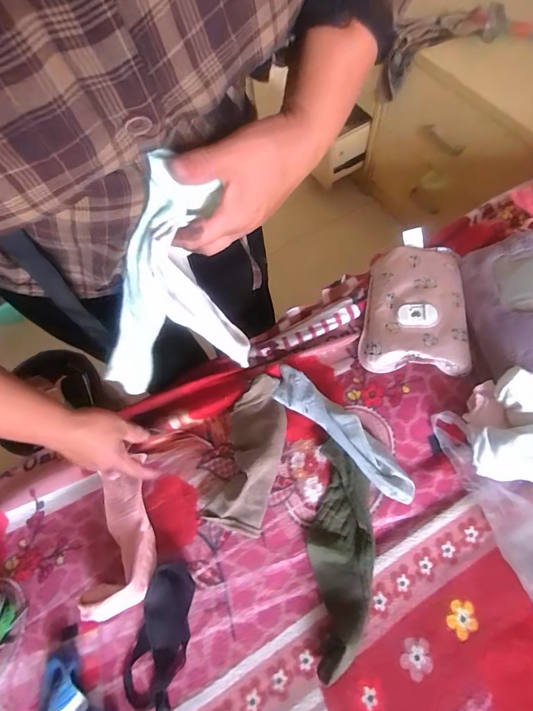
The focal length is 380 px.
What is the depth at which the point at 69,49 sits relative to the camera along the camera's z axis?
0.135 m

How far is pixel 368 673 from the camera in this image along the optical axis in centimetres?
43.8

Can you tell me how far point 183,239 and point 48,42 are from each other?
6.09 inches

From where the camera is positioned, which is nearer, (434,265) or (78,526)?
(78,526)

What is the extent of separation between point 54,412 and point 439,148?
102.2 cm

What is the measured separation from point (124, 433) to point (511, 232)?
28.43 inches

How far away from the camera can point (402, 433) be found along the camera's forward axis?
20.86 inches

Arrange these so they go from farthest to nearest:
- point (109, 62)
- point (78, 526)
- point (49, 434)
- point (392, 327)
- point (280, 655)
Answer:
point (392, 327), point (78, 526), point (280, 655), point (49, 434), point (109, 62)

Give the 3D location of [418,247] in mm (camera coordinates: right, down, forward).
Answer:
(258, -183, 641)

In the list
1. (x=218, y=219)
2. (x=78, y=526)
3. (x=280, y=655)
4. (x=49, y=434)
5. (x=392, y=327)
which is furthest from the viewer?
(x=392, y=327)

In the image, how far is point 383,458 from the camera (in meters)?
0.495

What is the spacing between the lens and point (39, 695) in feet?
1.436

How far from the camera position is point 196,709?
0.431 meters

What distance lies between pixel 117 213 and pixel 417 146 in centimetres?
100.4

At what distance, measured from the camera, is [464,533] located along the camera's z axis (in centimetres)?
49.0

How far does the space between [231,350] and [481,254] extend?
482 mm

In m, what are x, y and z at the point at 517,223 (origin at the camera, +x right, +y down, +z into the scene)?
(0.465, -0.243, 0.699)

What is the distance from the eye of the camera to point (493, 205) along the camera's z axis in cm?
74.4

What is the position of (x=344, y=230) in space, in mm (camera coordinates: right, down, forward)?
(297, -474, 1432)

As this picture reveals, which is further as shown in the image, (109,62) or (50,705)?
(50,705)

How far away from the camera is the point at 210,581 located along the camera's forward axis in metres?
0.475

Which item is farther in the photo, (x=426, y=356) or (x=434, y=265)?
(x=434, y=265)

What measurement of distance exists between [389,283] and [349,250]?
86.7 cm
